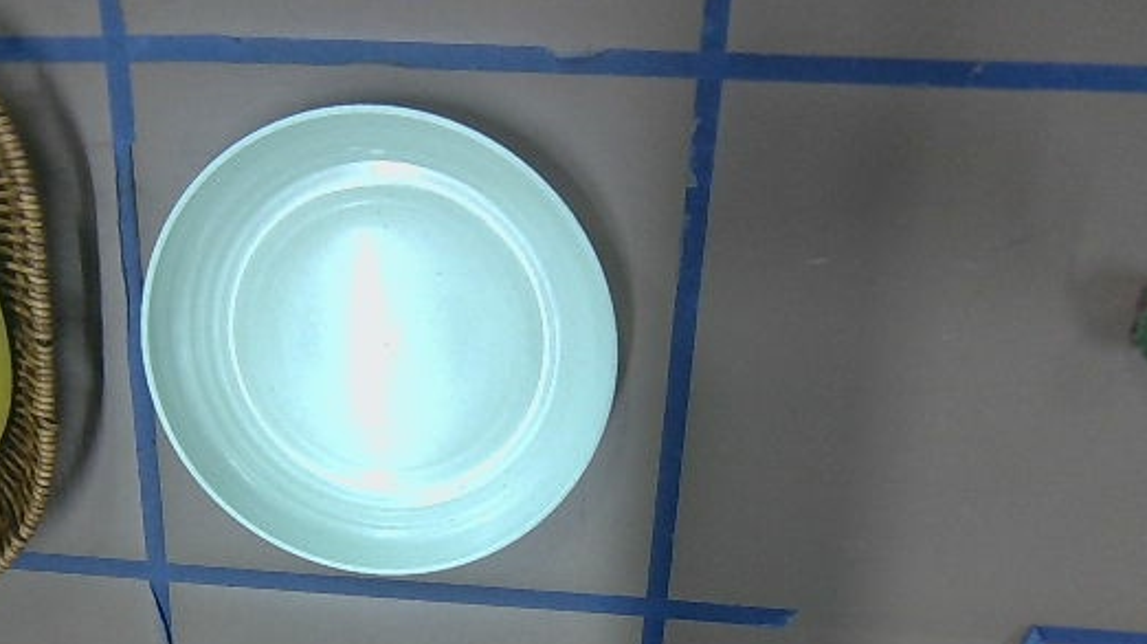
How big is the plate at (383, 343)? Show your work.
True size ≈ 19.7 cm
Edge pixels: (143, 339), (616, 339)
Size in the image = 616 - 143 = 473 px
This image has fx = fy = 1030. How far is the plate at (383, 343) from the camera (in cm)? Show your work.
Distance from the camera = focal length · true size / size in the image = 1030 · 19.7 / 473 = 42.9 cm
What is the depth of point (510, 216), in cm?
41.0
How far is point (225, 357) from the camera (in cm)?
44.3
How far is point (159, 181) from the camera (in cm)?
43.1
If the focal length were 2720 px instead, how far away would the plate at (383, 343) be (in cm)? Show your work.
Distance from the camera = focal length · true size / size in the image = 2720 · 19.7 / 473 = 113.3 cm
